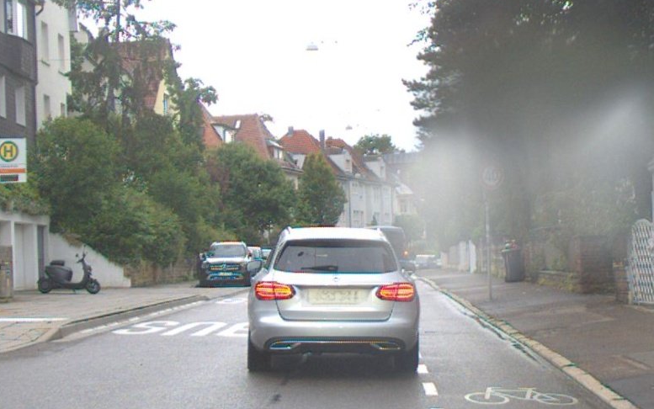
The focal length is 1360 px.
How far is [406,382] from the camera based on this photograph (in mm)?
13013

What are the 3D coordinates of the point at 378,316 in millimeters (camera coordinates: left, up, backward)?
(-496, -1022, -12976)

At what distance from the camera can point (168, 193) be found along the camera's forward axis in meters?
59.7

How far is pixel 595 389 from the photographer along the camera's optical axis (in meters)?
12.2

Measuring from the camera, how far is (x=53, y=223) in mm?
49341

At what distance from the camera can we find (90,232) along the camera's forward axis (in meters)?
49.2

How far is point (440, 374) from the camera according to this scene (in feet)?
44.5

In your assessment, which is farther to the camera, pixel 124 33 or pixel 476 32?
pixel 124 33

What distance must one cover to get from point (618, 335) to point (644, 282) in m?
6.03

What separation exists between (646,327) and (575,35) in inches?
245

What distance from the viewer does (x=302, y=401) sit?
12.2 meters

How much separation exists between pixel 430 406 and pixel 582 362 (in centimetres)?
358

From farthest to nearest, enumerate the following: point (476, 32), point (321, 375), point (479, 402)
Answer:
point (476, 32)
point (321, 375)
point (479, 402)

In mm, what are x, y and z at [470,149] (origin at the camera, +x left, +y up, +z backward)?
(-8114, 2973, -76745)

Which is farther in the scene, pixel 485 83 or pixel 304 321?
pixel 485 83

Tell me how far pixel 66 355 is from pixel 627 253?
1084 cm

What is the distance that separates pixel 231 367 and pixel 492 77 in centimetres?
1047

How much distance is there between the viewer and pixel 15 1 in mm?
53529

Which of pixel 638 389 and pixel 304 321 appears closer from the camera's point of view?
pixel 638 389

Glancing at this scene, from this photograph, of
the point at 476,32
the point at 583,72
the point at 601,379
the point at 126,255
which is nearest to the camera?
the point at 601,379

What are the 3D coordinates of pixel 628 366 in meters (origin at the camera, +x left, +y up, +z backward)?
(-2.89, -1.48, -12.90)

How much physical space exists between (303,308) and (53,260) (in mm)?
37373

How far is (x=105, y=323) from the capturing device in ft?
71.0
